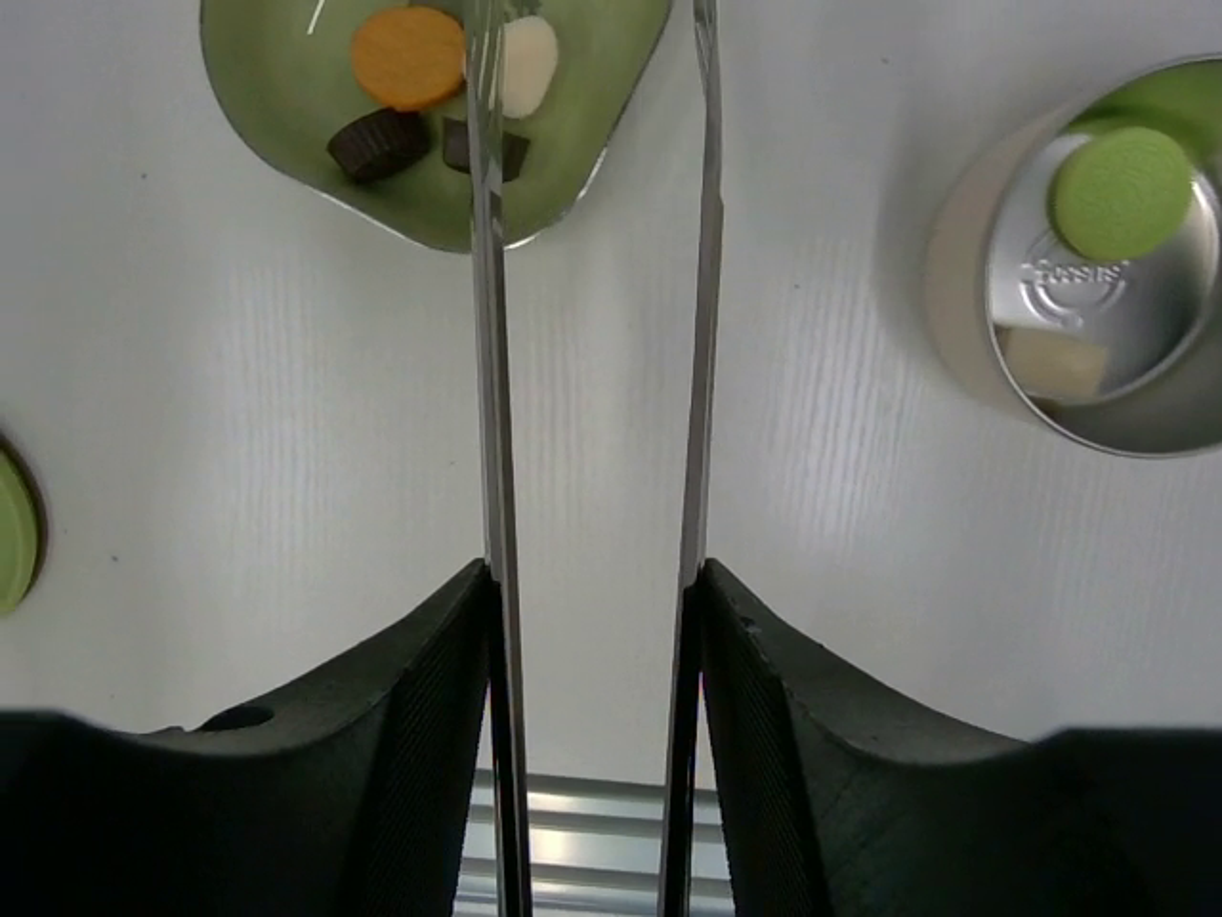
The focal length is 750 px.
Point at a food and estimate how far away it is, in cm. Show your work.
Location: (409, 52)
Edge pixels: (352, 58), (463, 58)
Size in pixels = 463 - 352 = 111 px
Actual size ≈ 3.9 cm
Depth = focal length × actual size / size in pixels = 750 × 3.9 / 111 = 26.4 cm
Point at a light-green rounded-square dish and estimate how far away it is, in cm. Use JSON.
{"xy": [287, 90], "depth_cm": 26.8}
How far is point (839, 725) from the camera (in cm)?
7.1
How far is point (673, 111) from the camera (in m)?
0.28
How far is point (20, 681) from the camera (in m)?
0.35
